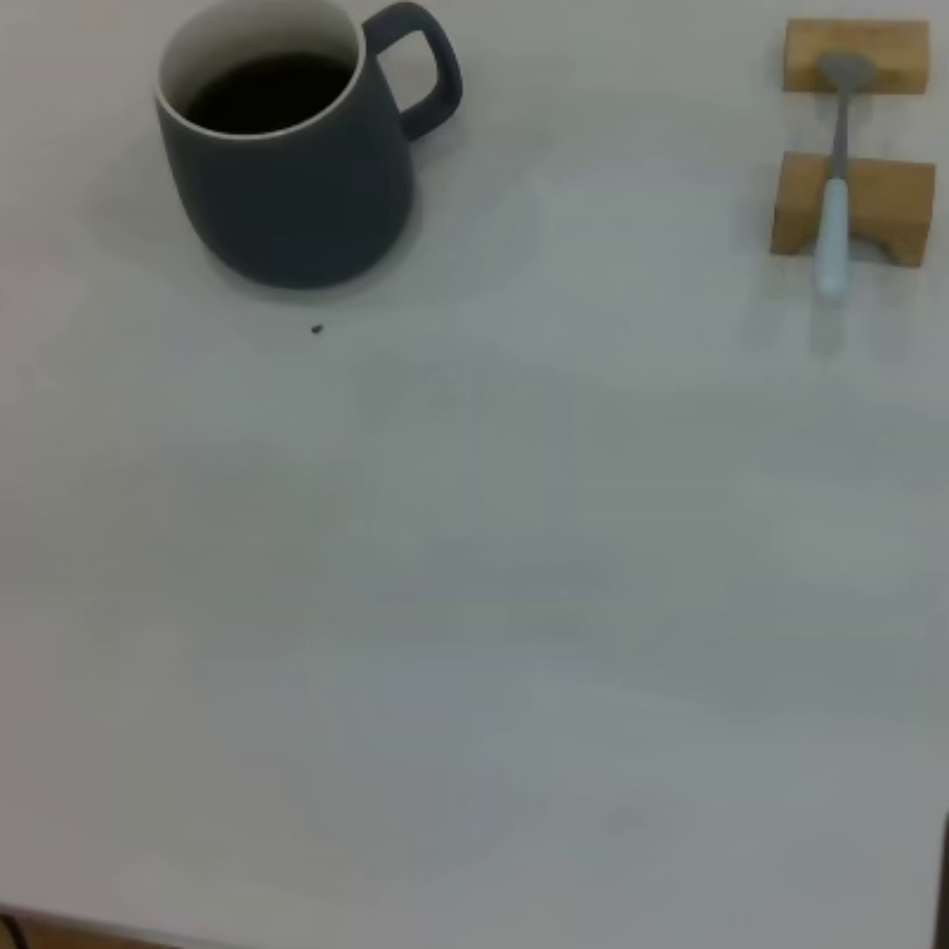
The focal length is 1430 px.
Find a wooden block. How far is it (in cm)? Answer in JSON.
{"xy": [895, 43], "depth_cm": 61.4}
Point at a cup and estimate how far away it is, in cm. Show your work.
Location: (298, 204)
Opposite edges: (164, 139), (411, 139)
Span in the image = 411 − 164 = 247 px
Real span ≈ 9.9 cm
Distance from the camera = focal length × real span / span in the image = 1430 × 9.9 / 247 = 57.3 cm
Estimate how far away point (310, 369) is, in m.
0.56
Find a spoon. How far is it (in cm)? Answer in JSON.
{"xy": [848, 72], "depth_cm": 61.2}
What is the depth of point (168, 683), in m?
0.50
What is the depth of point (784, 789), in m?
0.47
